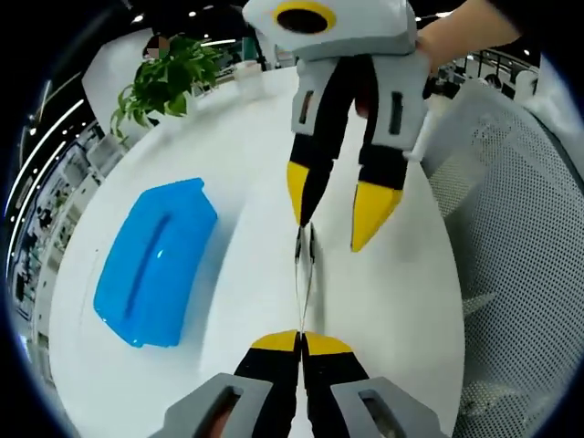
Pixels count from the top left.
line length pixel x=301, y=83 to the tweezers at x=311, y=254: 13.7 centimeters.
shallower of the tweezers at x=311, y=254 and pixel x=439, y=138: The tweezers at x=311, y=254.
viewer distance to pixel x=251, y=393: 4.6 centimeters.
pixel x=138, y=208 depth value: 18.0 centimeters.
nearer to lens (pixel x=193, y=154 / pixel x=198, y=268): Pixel x=198, y=268.
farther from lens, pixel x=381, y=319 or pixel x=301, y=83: Pixel x=381, y=319.
